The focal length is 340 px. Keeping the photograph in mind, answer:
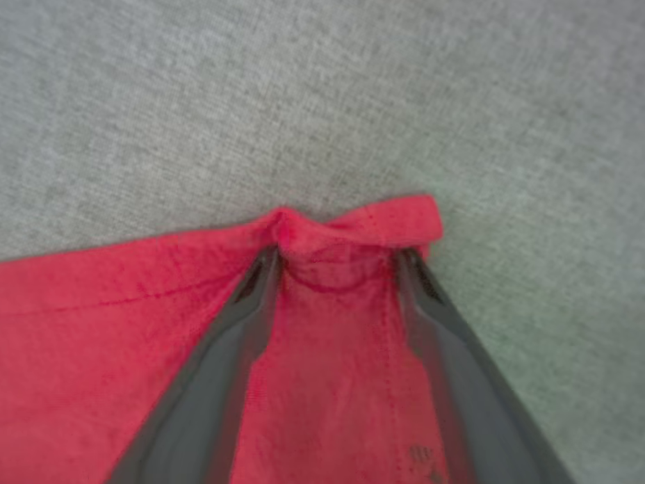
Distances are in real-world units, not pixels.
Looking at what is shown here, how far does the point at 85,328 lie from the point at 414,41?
11.4 cm

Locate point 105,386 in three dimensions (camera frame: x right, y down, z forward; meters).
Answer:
(-0.063, 0.042, 0.098)

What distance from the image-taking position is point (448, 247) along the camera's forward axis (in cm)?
9.0

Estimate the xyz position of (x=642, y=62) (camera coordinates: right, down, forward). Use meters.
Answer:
(0.083, -0.047, 0.081)

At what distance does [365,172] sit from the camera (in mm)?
85

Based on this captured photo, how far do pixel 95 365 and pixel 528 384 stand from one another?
0.416 ft

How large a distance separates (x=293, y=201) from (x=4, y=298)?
0.274ft

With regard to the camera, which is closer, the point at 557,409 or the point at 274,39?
the point at 274,39

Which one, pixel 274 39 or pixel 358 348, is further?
pixel 358 348

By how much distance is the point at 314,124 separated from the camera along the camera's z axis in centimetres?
8.2

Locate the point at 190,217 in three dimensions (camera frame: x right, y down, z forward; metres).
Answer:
(-0.034, -0.006, 0.087)

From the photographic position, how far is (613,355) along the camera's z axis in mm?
98

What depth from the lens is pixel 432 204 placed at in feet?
0.282

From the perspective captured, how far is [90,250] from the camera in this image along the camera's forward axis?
0.089 metres

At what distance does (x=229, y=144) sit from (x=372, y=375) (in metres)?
0.075

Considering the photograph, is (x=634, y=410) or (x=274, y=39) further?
(x=634, y=410)

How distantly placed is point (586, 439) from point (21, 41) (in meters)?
0.195

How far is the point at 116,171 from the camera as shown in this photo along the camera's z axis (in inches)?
3.30

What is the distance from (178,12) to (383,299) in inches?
3.42

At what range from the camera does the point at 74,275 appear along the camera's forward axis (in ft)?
0.296

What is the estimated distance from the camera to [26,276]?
0.090m
